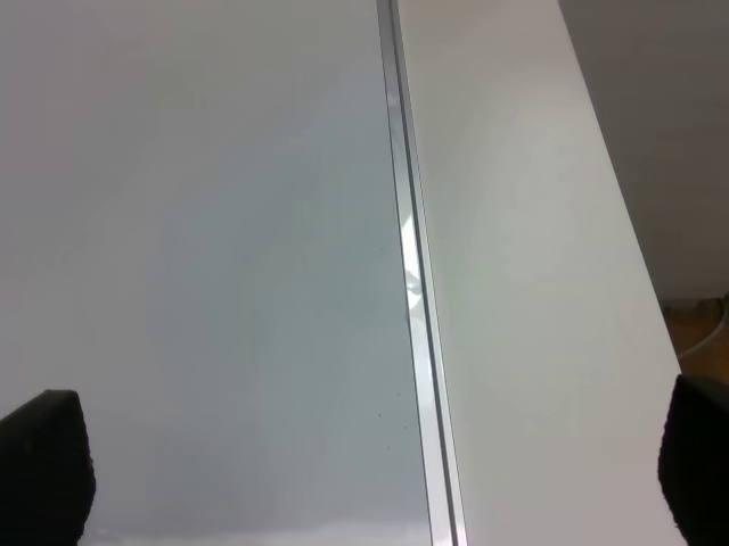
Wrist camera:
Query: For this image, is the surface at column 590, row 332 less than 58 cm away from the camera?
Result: yes
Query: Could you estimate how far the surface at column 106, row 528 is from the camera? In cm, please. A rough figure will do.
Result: Roughly 34 cm from the viewpoint.
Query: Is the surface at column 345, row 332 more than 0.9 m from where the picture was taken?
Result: no
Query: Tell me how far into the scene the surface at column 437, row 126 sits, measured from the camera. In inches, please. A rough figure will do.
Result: Somewhere near 21 in.
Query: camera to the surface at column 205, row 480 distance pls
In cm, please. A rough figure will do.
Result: About 36 cm.
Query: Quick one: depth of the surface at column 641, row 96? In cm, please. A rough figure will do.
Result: 89 cm from the camera.
